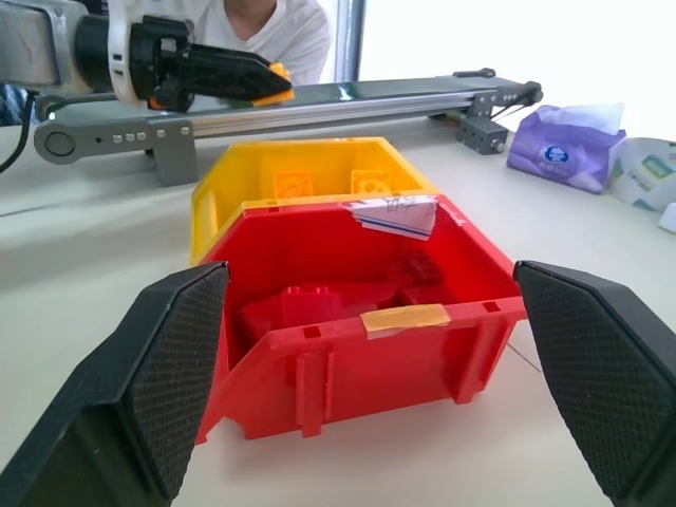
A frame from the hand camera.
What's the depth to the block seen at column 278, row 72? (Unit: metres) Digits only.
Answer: 0.324
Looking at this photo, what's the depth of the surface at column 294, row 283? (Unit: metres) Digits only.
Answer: 0.281
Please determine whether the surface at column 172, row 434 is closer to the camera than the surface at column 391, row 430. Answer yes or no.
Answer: yes
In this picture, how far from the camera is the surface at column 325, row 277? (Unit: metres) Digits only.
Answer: 0.286
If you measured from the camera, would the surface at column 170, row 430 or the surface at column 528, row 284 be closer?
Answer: surface at column 170, row 430
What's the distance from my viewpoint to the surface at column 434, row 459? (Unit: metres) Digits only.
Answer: 0.212
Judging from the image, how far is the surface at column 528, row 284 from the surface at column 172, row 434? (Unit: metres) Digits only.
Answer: 0.080
